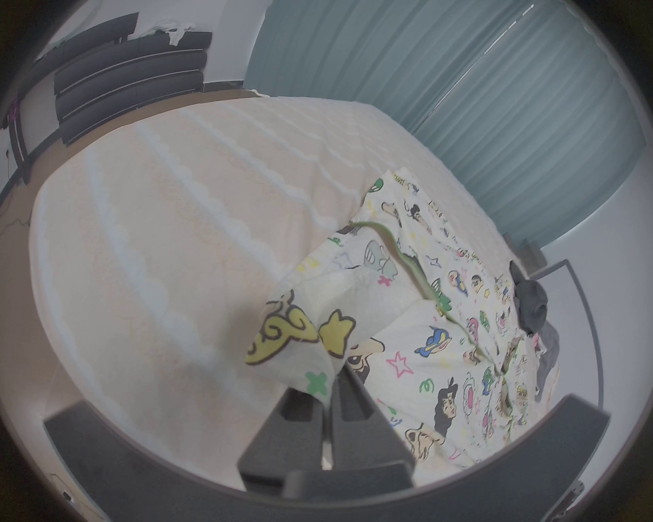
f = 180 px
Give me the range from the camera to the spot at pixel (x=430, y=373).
Looks like 5.6in.

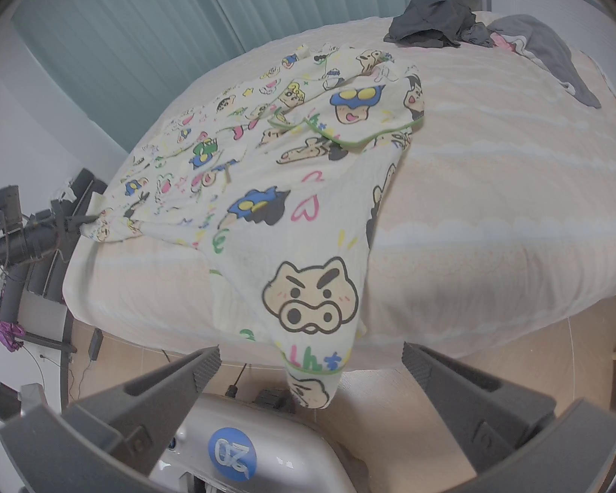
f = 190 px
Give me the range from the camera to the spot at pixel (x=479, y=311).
Looks like 3.6in.

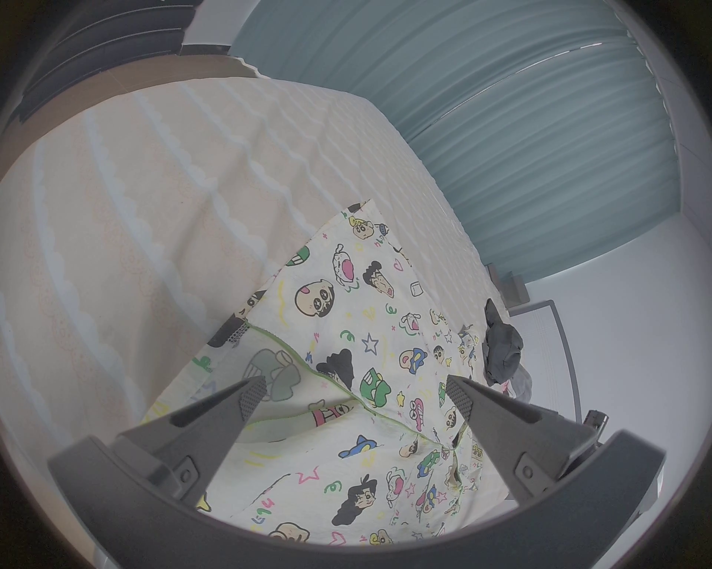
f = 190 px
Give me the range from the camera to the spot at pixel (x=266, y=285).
Looks like 6.5in.

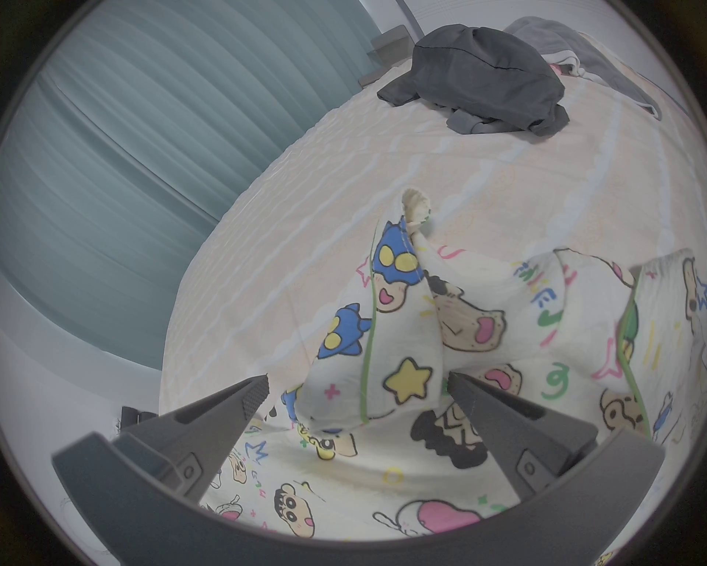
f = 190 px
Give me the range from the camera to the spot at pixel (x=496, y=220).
Looks like 4.2in.

